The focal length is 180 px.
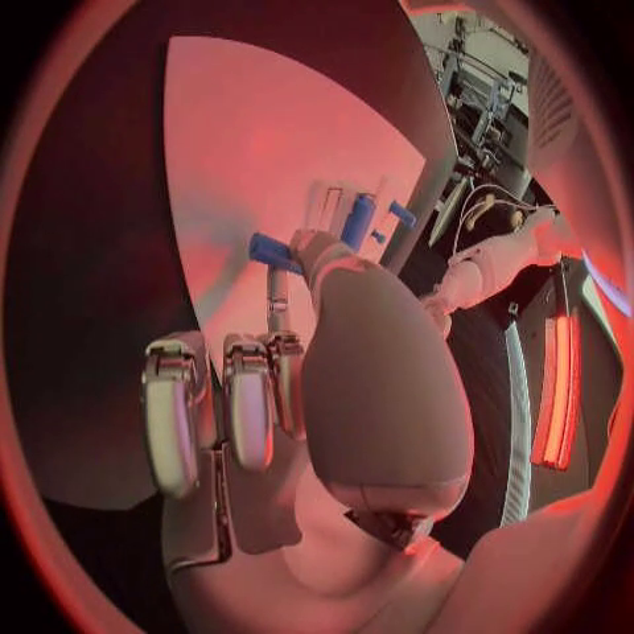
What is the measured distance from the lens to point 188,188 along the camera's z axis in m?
0.072

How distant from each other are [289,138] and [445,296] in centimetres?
43.2

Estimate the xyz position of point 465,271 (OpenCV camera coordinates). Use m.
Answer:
(0.361, -0.085, 0.321)

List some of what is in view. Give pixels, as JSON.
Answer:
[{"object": "peg", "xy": [274, 251]}]

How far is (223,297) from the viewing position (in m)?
0.138

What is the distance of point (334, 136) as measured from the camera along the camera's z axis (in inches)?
4.51

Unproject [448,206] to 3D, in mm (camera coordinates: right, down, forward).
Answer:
(1248, -807, 1225)

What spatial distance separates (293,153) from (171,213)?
0.085 meters

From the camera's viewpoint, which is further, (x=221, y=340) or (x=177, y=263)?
(x=221, y=340)

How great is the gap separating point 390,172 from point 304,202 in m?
0.152

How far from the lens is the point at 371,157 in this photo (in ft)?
0.519

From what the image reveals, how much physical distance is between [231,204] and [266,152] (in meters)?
0.034

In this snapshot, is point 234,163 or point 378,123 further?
point 378,123

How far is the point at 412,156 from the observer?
21.3cm

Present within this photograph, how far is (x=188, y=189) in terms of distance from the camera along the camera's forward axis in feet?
0.237

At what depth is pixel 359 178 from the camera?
16.8cm

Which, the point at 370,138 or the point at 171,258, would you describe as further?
the point at 370,138

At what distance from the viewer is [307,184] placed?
0.129 metres
